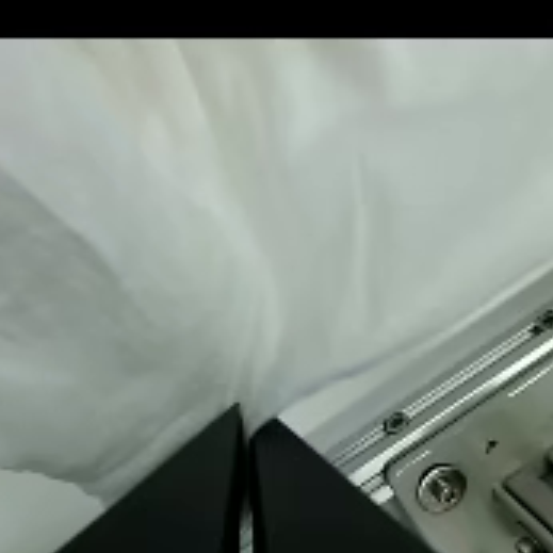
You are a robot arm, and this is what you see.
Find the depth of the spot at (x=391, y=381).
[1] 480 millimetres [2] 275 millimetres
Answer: 2
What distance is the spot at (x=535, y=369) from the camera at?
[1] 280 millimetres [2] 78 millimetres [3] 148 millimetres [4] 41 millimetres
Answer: 1
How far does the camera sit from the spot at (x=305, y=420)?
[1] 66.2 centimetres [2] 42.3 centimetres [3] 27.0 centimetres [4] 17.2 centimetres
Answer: 3
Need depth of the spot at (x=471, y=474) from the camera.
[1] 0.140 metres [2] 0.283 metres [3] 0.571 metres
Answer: 2
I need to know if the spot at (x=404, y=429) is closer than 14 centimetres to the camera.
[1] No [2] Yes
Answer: 1
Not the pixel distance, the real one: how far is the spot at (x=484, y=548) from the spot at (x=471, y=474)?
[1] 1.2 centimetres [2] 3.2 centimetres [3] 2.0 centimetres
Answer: 2
